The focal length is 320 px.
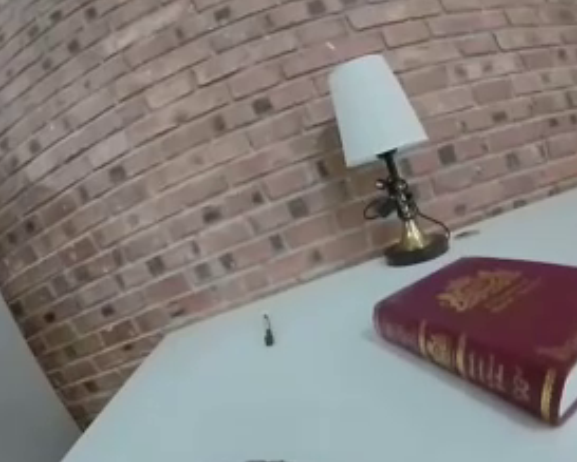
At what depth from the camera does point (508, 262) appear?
12.71 inches

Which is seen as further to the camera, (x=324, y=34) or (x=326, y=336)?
(x=324, y=34)

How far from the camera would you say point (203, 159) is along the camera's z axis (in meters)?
0.707

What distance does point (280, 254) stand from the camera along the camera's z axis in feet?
2.388

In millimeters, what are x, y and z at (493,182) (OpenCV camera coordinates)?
(498, -136, 728)

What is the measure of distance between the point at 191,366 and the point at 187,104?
22.02 inches

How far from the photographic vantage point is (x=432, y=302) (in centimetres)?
30.2

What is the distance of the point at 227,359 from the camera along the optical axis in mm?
450

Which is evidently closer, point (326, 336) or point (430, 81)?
point (326, 336)

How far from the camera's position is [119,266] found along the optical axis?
2.357 ft

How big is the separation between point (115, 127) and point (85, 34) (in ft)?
0.875

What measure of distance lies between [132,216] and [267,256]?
335 mm

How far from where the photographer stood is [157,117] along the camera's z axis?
2.281ft

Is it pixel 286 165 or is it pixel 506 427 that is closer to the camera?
pixel 506 427

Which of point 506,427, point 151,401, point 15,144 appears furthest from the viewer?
point 15,144

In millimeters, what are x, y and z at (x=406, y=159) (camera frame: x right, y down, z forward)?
(268, -169, 721)

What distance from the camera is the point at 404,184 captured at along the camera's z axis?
0.613m

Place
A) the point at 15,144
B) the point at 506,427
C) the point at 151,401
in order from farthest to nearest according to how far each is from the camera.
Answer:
the point at 15,144 → the point at 151,401 → the point at 506,427

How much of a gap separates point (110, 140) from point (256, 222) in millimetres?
398

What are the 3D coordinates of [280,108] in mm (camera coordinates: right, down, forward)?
(-17, -271, 704)

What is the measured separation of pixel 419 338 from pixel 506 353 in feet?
0.315

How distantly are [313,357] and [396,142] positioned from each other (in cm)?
38.1

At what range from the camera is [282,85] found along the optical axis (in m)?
0.701
